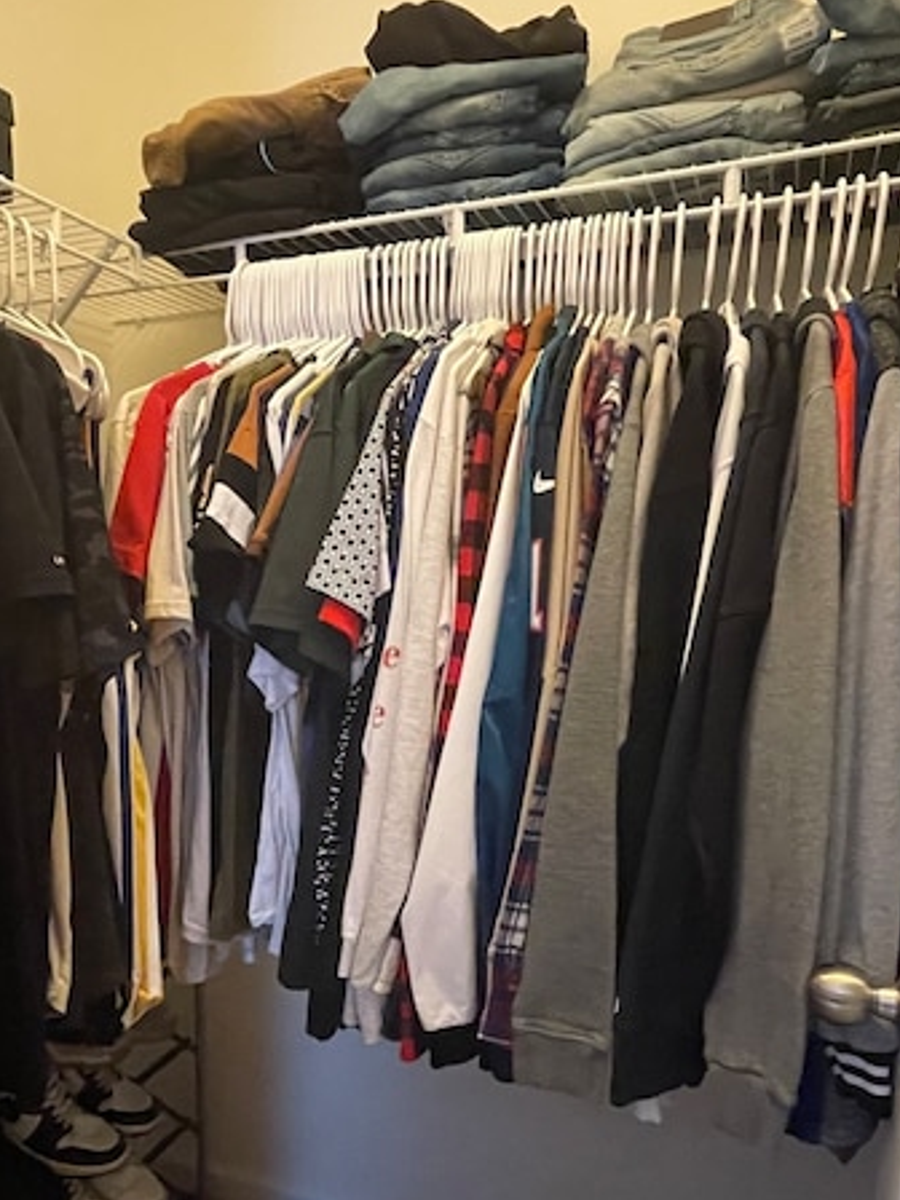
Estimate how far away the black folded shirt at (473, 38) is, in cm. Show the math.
Edge pixels: (365, 45), (586, 28)
Real size ≈ 28.6 cm
Apparent size = √((586 − 365)² + (45 − 28)²) = 222 px
Focal length ≈ 990 px
Distance from the camera = focal length × real size ÷ apparent size = 990 × 28.6 ÷ 222 = 127.5 cm
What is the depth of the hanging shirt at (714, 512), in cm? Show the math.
Edge pixels: (732, 310), (683, 670)
Real size ≈ 36.6 cm
Apparent size = √((732 − 683)² + (670 − 310)²) = 363 px
Distance from the camera = focal length × real size ÷ apparent size = 990 × 36.6 ÷ 363 = 99.8 cm
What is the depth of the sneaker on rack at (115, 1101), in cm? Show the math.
Edge pixels: (81, 1072), (155, 1124)
Real size ≈ 16.6 cm
Apparent size = √((155 − 81)² + (1124 − 1072)²) = 90 px
Distance from the camera = focal length × real size ÷ apparent size = 990 × 16.6 ÷ 90 = 182.6 cm
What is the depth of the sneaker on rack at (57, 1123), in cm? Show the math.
Edge pixels: (8, 1105), (94, 1179)
Real size ≈ 19.1 cm
Apparent size = √((94 − 8)² + (1179 − 1105)²) = 113 px
Distance from the camera = focal length × real size ÷ apparent size = 990 × 19.1 ÷ 113 = 167.3 cm
